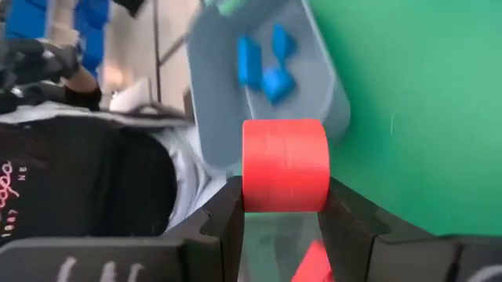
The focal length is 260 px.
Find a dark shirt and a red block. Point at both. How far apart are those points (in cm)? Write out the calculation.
Dark shirt: pixel (79, 180), depth ≈ 48.7 cm
Red block: pixel (284, 165), depth ≈ 8.9 cm
Difference in the image plane ≈ 34.9 cm
Depth difference = 48.7 - 8.9 = 39.8 cm
Total distance = √(difference in the image plane² + depth difference²) = √(34.9² + 39.8²) = 52.9 cm
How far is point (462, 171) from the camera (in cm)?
18.1
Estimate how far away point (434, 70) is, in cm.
20.0
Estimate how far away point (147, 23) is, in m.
2.462
